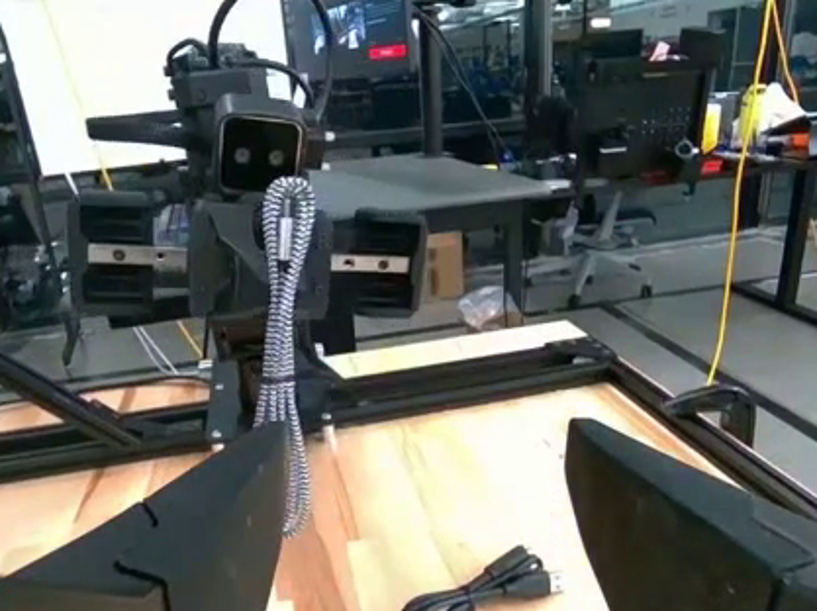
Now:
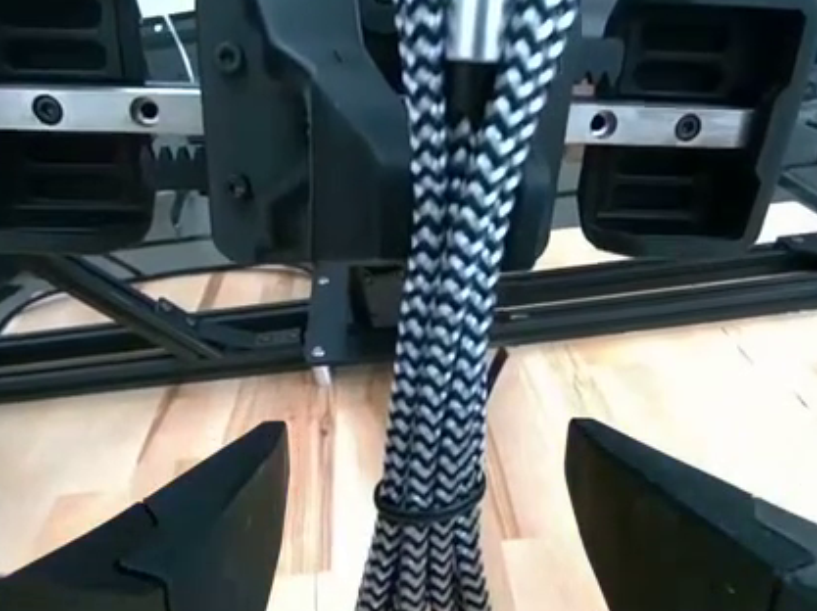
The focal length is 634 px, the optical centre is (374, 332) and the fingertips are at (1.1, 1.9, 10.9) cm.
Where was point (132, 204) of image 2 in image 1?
[141, 294]
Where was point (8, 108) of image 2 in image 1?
[102, 253]
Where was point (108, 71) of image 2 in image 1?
[141, 238]
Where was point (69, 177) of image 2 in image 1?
[116, 282]
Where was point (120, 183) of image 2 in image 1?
[138, 285]
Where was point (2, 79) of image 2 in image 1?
[97, 240]
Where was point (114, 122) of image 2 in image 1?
[146, 260]
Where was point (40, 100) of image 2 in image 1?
[115, 250]
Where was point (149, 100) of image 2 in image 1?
[161, 252]
